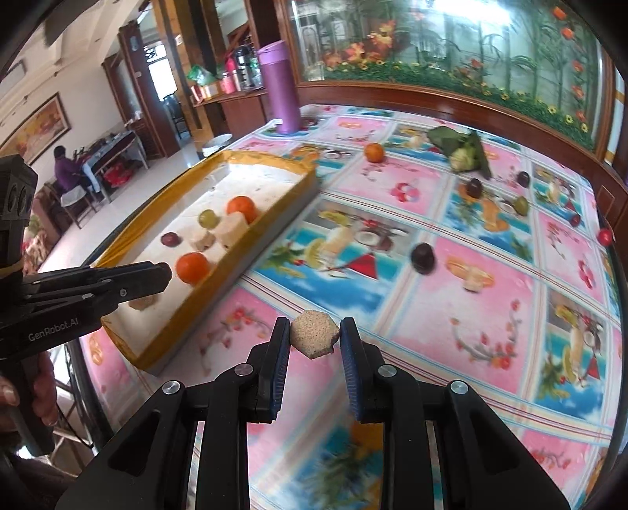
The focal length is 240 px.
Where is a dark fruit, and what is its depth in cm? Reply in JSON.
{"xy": [422, 257], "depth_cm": 18.9}
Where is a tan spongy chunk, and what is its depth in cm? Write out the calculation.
Position in the image: (314, 339)
Edges: (313, 359), (316, 310)
Size in the image = sqrt((316 - 313)^2 + (359 - 310)^2) = 49 px
Real size: about 2.4 cm
Distance = focal length * real size / size in the image = 240 * 2.4 / 49 = 11.8 cm
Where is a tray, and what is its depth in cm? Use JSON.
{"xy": [274, 231], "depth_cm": 25.0}
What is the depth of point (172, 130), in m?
2.94
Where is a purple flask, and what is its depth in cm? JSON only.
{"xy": [280, 90], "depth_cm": 40.7}
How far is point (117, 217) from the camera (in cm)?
209.0
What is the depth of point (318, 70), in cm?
109.7
